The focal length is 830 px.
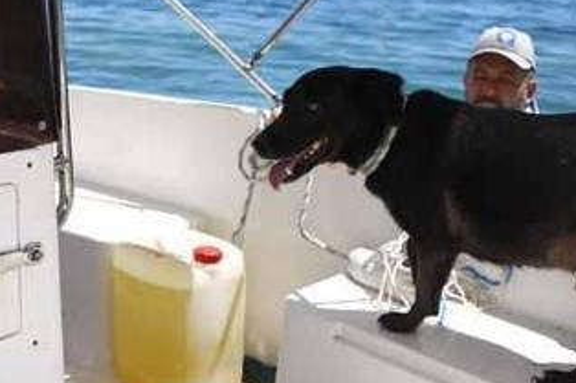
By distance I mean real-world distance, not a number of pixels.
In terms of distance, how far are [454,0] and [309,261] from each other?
21.3 m

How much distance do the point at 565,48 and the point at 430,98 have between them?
14.7 meters

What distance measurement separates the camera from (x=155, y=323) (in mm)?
2752

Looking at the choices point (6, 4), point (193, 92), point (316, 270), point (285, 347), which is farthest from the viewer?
point (193, 92)

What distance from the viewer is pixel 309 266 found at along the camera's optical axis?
10.1 ft

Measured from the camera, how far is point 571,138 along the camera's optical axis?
2163 millimetres

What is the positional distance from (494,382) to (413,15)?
1820 cm

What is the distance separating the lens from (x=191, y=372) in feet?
9.15

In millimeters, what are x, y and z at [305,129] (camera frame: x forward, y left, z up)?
(2406, -45, 175)

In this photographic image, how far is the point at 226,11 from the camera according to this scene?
59.0 ft

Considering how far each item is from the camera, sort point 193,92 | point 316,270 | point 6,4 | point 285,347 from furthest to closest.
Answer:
point 193,92 → point 316,270 → point 285,347 → point 6,4

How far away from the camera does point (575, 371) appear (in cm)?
211

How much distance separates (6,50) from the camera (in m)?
1.62

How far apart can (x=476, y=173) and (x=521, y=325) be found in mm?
562

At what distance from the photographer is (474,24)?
1834 cm

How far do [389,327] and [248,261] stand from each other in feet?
3.18

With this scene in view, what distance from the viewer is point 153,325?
276cm

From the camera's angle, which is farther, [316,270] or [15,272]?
[316,270]

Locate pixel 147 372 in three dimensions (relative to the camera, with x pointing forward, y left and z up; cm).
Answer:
(281, 49, -63)

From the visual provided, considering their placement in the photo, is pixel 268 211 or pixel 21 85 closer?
pixel 21 85

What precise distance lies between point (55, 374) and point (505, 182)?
1232mm

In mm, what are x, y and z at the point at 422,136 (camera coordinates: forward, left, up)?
(2332, -363, 146)

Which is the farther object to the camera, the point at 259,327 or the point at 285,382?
the point at 259,327
